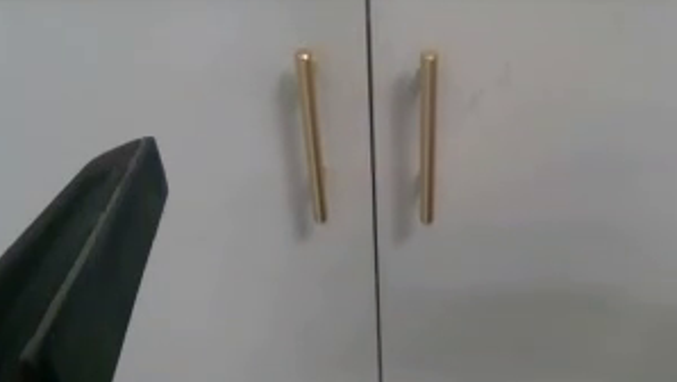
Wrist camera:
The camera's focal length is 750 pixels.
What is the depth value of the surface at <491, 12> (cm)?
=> I'd estimate 44.6 centimetres.
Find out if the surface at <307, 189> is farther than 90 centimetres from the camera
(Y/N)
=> N
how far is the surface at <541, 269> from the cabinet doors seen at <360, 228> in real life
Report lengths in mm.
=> About 158 millimetres.
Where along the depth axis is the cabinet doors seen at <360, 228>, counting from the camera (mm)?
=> It's about 577 millimetres away.
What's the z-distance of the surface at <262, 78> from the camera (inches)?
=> The depth is 19.1 inches.
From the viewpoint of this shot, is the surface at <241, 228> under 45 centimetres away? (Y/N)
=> N
